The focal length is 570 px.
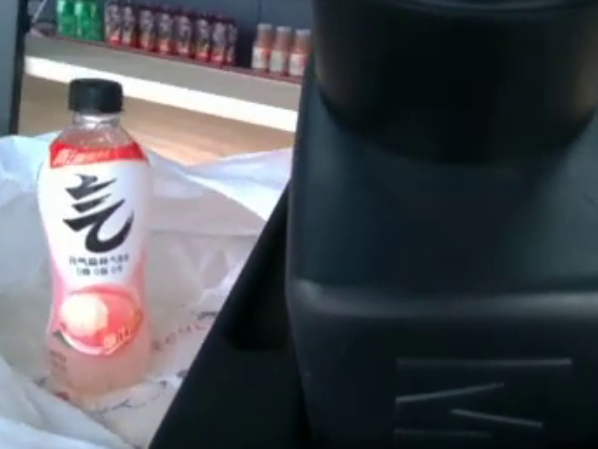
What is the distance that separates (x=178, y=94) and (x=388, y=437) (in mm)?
535

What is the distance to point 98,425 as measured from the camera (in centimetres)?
39.3

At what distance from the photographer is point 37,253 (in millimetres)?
442

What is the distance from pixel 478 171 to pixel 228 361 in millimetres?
42

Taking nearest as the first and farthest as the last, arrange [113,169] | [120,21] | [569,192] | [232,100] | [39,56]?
[569,192]
[113,169]
[232,100]
[39,56]
[120,21]

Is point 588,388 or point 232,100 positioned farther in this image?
point 232,100

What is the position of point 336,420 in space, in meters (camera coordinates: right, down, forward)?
(0.005, 0.023, 0.066)

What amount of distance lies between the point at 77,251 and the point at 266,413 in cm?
33.4

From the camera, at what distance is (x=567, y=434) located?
6.5 centimetres

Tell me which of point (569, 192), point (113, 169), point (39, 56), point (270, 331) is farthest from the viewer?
point (39, 56)

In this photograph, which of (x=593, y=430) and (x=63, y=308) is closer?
(x=593, y=430)

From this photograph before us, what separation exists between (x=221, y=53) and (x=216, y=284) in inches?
58.89

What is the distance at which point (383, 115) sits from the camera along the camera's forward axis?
6.1cm

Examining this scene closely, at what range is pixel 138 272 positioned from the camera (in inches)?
16.19

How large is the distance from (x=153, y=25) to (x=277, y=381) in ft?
6.648

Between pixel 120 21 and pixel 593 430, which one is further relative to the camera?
pixel 120 21

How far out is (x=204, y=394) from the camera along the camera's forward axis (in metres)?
0.076

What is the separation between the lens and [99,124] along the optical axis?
37.1 cm

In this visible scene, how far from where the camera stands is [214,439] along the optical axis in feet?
0.233

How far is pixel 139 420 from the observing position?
0.405m

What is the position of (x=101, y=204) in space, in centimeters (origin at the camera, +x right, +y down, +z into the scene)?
(-11.9, -1.3, 36.8)

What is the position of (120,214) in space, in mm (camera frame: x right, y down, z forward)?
(-110, -6, 377)

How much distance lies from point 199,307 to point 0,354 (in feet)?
0.502
